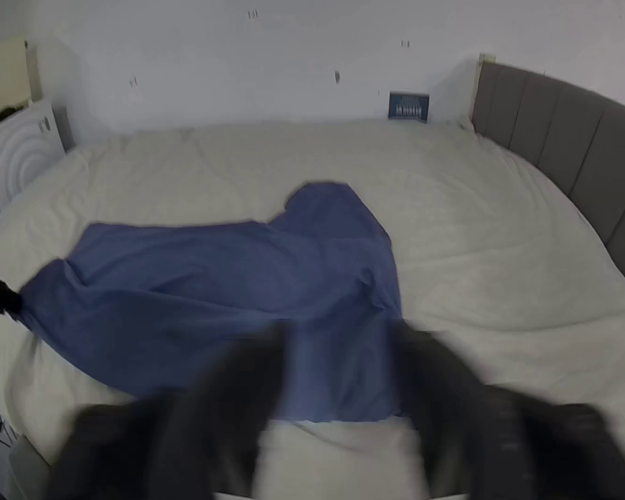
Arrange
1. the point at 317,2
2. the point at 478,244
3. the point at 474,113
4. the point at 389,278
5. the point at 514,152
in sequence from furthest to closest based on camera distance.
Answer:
the point at 474,113 > the point at 317,2 > the point at 514,152 > the point at 478,244 > the point at 389,278

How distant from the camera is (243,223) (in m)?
0.475

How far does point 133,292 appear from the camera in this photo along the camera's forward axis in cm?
36.1

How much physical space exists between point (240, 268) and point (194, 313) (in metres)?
0.102

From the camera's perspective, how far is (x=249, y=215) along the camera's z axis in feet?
1.647

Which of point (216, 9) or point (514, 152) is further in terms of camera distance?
point (216, 9)

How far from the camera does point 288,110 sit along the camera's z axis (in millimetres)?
1008

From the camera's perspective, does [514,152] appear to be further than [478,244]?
Yes

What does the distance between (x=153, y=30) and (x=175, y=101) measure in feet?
1.183

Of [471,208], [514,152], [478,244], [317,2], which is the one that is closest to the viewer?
[478,244]

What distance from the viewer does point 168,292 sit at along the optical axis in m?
0.369

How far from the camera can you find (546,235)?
1.219 ft

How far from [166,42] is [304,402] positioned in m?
1.330

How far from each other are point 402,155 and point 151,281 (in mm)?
664

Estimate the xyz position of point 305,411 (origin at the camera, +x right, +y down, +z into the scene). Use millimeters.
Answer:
(-11, 171, 250)

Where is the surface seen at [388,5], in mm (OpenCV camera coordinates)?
(265, -917, 671)

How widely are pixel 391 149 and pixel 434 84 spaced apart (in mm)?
504

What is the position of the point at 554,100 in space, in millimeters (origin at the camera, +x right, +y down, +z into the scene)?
(609, -356, 394)

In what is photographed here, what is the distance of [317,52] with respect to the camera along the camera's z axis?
83.3 cm

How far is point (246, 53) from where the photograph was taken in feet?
2.769

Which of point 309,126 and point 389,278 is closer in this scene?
point 389,278

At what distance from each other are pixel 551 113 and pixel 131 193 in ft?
3.693

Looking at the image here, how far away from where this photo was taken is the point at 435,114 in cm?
95.8
